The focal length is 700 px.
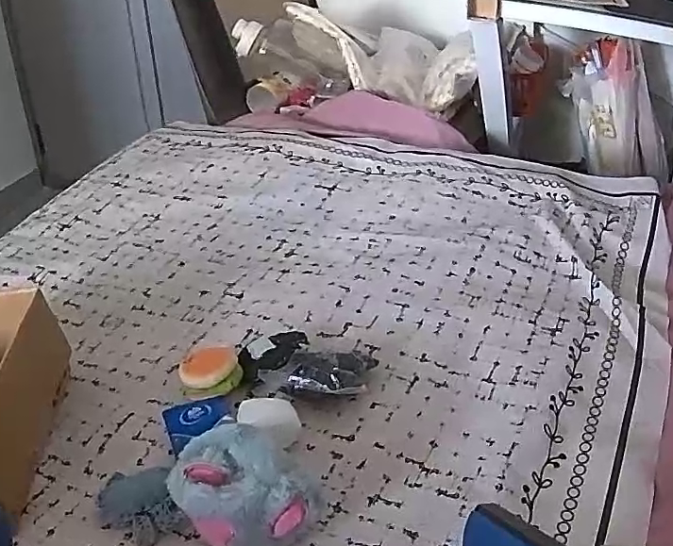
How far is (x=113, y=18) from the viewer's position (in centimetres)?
168.2

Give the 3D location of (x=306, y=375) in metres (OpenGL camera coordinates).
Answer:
(-0.023, -0.079, -0.542)

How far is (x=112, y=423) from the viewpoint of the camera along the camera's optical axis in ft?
1.829

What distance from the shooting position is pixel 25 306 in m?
0.567

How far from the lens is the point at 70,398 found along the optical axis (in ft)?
1.927

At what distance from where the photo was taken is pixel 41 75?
1.882 meters

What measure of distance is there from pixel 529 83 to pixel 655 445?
747 millimetres

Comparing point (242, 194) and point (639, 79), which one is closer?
point (242, 194)

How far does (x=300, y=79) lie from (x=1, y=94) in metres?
1.084

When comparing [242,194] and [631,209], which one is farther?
[242,194]

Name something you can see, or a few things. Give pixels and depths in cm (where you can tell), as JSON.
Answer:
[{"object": "patterned bedspread", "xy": [404, 282], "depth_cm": 69.7}, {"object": "burger-shaped soft toy", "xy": [210, 369], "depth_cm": 55.7}, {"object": "blue packet", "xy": [192, 423]}]

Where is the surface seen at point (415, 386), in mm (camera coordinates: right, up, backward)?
(67, -92, -576)

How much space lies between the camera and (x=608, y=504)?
1.541ft

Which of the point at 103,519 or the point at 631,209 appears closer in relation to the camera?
the point at 103,519

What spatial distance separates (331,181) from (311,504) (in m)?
0.555

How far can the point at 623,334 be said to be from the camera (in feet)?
2.063

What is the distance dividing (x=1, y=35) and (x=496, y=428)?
1857mm

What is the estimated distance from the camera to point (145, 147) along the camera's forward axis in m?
1.034
